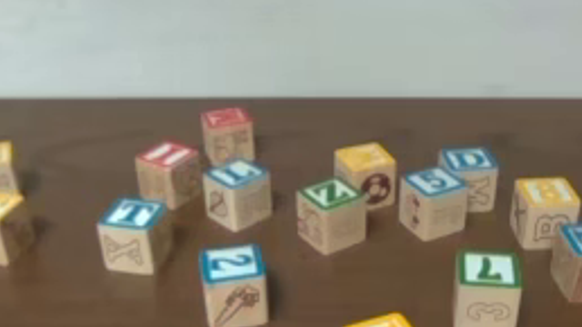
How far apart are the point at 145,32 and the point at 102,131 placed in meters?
0.092

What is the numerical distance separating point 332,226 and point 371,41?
23.2 centimetres

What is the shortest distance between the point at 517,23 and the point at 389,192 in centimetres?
21.8

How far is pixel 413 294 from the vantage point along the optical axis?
38.1 centimetres

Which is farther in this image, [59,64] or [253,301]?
[59,64]

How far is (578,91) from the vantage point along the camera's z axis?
60.0cm

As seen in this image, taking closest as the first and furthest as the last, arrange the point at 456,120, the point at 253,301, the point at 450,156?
the point at 253,301
the point at 450,156
the point at 456,120

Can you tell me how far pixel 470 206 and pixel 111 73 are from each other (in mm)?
335

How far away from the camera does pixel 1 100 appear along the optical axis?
2.105 feet

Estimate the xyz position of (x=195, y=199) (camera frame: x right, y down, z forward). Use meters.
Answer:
(-0.061, 0.024, 0.472)

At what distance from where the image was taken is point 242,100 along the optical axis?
62.6 cm

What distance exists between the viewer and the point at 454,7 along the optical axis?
0.579 m

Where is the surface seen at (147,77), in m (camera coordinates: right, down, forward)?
(-0.119, -0.070, 0.628)

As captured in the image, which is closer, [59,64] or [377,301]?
[377,301]

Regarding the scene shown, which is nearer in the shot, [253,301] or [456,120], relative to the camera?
[253,301]

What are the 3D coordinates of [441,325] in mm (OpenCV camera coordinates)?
(75, 81, 357)

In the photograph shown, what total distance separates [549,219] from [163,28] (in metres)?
0.350

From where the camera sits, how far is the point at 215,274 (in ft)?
1.152

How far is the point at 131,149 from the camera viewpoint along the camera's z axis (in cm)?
54.7

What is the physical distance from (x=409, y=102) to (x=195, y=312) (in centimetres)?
30.2

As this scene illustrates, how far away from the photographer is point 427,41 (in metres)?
0.593

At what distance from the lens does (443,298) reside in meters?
0.376

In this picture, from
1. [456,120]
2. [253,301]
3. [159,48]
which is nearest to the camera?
[253,301]
